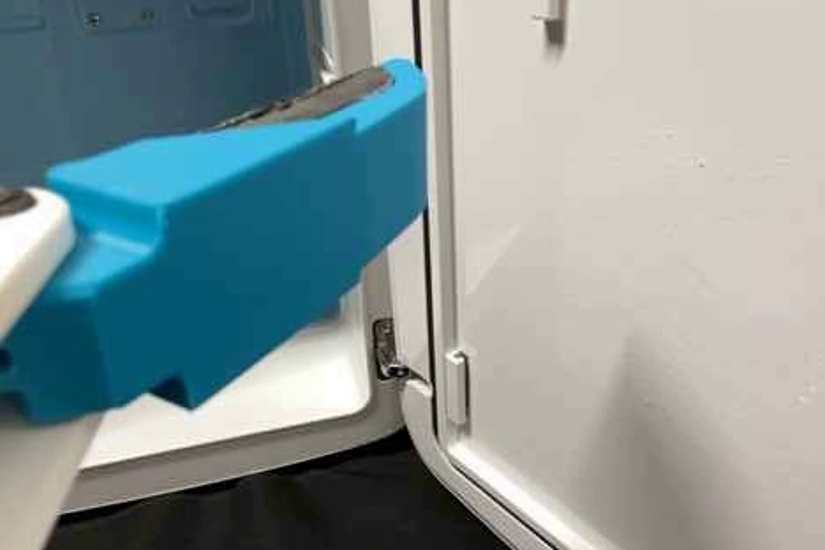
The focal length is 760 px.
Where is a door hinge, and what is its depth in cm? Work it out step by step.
Pixel: (392, 369)
Edges: (374, 324), (401, 378)
Span in the image = √((401 − 374)² + (378 − 324)²) = 60 px
Real span ≈ 2.8 cm
Depth = focal length × real span ÷ span in the image = 760 × 2.8 ÷ 60 = 35.5 cm
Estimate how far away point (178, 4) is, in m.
0.479
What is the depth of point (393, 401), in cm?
37.7
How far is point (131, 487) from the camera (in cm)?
36.8
